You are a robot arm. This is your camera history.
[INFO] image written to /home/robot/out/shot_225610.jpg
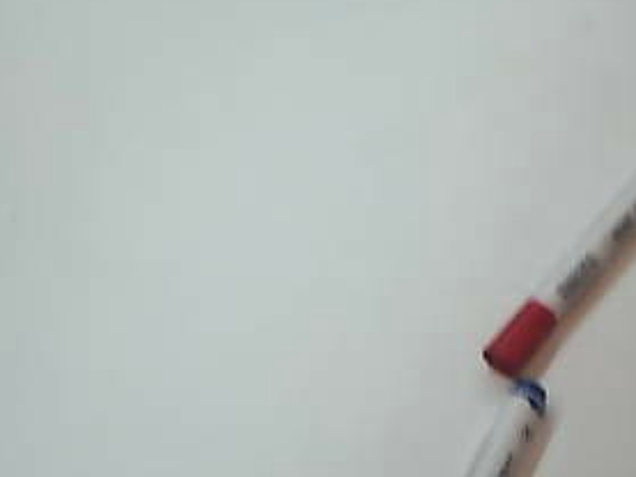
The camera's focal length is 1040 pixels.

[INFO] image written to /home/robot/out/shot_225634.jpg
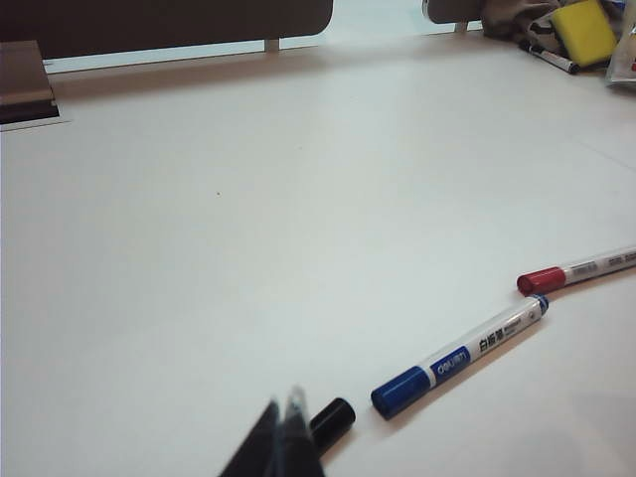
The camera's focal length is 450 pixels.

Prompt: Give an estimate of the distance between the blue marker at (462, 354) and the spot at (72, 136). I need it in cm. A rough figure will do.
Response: 43

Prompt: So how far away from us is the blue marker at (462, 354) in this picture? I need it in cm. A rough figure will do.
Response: 26

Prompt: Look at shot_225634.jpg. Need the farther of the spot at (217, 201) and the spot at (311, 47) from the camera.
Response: spot at (311, 47)

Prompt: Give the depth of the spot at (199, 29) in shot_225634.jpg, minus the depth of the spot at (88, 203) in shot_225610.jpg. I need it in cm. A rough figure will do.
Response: 9

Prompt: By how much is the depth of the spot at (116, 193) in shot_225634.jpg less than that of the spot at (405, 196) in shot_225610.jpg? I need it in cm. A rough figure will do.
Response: 12

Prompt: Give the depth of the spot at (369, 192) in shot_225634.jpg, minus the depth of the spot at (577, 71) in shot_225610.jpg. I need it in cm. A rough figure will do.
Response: -12

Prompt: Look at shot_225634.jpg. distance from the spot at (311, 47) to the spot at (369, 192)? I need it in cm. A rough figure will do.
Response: 44

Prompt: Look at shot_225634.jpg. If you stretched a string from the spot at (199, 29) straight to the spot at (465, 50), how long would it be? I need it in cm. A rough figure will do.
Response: 45

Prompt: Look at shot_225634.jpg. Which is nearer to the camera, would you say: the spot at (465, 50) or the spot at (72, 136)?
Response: spot at (72, 136)

